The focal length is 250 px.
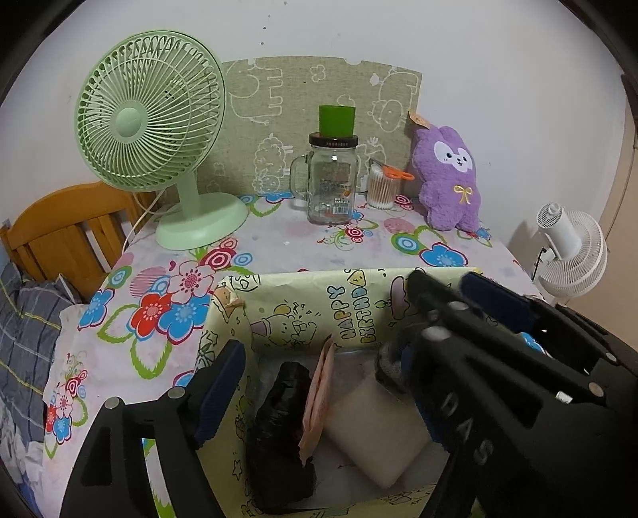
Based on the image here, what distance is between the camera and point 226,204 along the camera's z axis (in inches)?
15.50

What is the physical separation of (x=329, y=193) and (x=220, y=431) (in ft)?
1.069

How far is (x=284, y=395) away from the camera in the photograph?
0.454ft

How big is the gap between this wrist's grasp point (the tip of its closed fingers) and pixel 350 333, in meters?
0.058

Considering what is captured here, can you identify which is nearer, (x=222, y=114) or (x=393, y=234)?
(x=222, y=114)

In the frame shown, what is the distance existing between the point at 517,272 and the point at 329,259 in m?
0.324

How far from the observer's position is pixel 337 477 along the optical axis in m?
0.132

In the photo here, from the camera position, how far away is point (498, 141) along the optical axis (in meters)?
0.410

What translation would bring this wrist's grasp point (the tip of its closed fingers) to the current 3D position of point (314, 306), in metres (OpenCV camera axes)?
(-0.004, -0.016, 0.032)

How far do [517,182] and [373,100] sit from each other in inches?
18.51

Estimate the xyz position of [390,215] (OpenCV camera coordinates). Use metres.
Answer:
(0.125, -0.114, 0.420)

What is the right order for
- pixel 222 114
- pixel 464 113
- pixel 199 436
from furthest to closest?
pixel 464 113
pixel 222 114
pixel 199 436

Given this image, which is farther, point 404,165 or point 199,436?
point 404,165

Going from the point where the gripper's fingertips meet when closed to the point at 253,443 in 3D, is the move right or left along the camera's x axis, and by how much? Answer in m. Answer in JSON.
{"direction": "left", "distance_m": 0.039}

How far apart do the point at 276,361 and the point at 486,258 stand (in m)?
0.359

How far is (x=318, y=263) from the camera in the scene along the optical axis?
0.315 meters

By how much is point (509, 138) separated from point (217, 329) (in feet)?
2.304

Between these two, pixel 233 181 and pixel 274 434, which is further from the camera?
pixel 233 181

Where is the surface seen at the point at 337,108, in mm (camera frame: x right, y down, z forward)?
(21, -230, 273)

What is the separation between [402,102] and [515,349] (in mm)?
489

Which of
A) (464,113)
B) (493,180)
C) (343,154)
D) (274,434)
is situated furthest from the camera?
(493,180)

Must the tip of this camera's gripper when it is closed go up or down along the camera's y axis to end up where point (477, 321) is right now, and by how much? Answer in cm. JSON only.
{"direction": "up", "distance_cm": 2.0}

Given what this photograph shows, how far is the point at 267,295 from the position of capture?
15.4cm

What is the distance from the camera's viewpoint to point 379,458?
128 mm

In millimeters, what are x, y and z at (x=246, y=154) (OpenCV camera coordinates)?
(-146, -241, 419)

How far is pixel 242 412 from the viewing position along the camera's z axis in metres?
0.132

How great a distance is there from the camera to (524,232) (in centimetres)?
60.4
